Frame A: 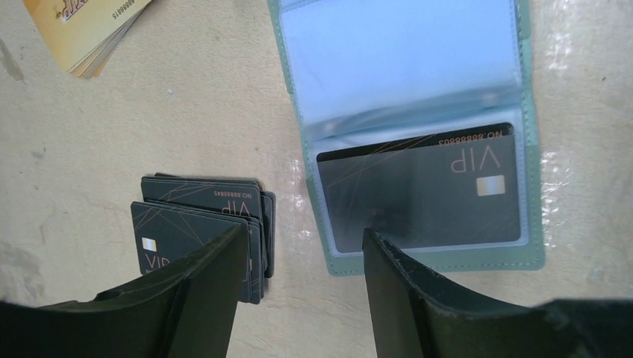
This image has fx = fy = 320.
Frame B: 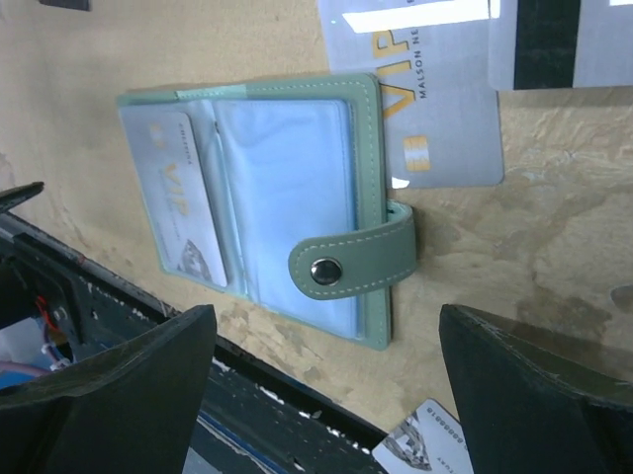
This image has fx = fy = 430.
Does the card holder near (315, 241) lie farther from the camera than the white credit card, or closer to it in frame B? closer
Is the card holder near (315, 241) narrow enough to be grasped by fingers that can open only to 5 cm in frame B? No.
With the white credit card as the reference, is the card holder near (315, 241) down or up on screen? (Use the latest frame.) down
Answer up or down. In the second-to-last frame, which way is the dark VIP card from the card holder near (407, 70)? down
